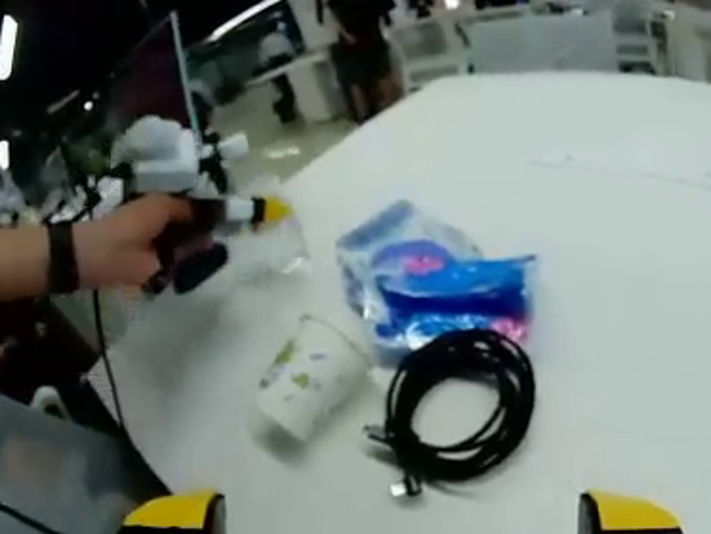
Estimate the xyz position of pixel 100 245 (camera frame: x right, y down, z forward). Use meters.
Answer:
(-0.205, -0.024, 0.278)

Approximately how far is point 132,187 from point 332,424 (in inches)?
10.76

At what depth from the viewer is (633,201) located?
37.7 centimetres

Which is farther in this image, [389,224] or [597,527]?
[389,224]

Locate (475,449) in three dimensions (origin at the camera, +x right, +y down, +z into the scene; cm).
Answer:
(7.2, 10.9, 21.9)

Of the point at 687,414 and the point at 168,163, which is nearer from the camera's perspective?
the point at 687,414

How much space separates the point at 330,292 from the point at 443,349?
0.568 feet

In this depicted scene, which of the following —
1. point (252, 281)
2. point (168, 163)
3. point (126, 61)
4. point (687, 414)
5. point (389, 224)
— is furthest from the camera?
point (126, 61)

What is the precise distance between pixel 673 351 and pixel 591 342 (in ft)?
0.222

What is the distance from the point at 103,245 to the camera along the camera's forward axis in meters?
0.280

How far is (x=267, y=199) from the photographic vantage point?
0.420m

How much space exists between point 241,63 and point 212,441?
4.948 meters

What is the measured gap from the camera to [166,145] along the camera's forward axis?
1.074 ft

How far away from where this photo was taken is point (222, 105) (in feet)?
14.574

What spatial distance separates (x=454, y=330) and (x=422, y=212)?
0.199 metres

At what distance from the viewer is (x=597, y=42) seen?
2.791 ft

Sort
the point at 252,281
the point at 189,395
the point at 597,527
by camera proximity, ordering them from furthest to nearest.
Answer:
the point at 252,281 > the point at 189,395 > the point at 597,527

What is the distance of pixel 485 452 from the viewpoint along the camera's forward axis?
0.708 ft

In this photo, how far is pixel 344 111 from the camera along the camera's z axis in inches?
159.08

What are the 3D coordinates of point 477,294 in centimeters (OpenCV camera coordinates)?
(9.2, 2.0, 29.6)

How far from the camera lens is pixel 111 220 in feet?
0.955

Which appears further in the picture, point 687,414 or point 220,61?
point 220,61

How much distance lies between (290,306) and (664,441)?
37.3 centimetres
